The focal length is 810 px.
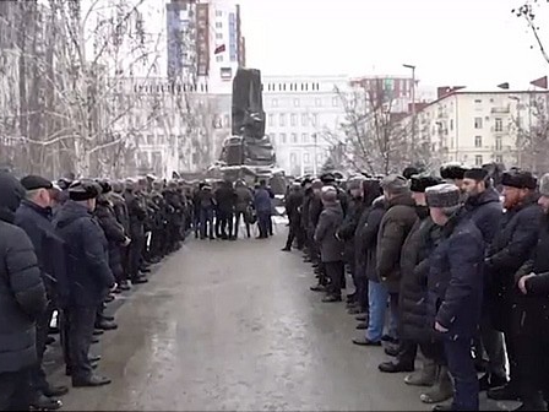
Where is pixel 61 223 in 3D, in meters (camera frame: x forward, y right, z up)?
(7.55, -1.97, -0.17)

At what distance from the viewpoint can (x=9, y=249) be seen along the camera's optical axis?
207 inches

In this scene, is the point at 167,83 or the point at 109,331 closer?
the point at 109,331

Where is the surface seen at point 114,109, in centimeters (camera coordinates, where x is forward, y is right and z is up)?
(3308, -651, 392)

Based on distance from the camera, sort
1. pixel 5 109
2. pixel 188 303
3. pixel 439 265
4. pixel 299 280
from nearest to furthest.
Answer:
pixel 439 265 → pixel 188 303 → pixel 299 280 → pixel 5 109

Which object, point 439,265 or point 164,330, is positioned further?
point 164,330

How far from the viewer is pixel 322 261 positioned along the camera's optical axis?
1211cm

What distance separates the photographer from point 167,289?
13.4 metres

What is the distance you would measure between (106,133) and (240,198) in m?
11.6

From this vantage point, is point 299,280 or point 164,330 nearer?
point 164,330

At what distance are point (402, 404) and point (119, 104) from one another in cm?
2781

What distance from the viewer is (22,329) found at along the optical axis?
5.45 meters

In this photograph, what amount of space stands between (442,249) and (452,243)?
198 mm

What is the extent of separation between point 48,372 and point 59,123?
23.1 meters

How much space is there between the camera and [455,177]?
297 inches

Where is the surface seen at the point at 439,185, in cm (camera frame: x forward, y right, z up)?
(664, 135, 17)

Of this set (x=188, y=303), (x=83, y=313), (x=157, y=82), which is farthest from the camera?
(x=157, y=82)

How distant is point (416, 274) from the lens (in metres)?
7.16

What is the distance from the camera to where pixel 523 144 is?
46.6m

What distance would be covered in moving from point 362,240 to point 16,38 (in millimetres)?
19771

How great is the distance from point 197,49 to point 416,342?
40153 millimetres

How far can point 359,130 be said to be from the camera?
42882mm

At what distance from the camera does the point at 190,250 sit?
63.6 feet
